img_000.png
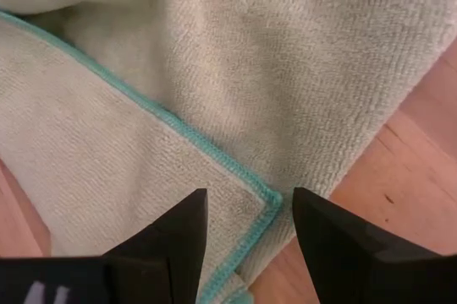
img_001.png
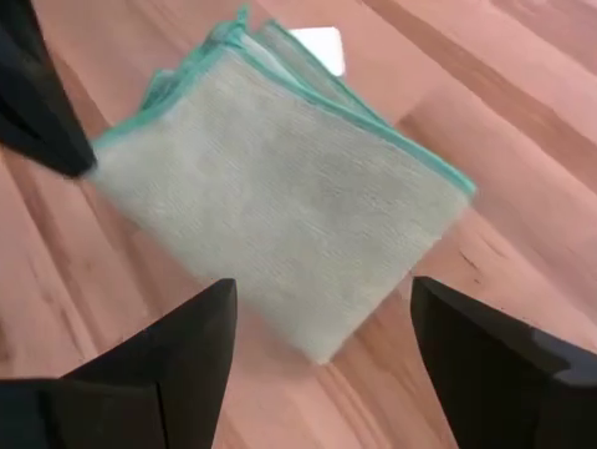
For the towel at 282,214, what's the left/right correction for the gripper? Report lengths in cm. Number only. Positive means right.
-1.4
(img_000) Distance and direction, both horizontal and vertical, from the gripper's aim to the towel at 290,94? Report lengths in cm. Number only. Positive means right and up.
(+1.8, +3.7)
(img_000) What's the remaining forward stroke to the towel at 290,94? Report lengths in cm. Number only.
2.9
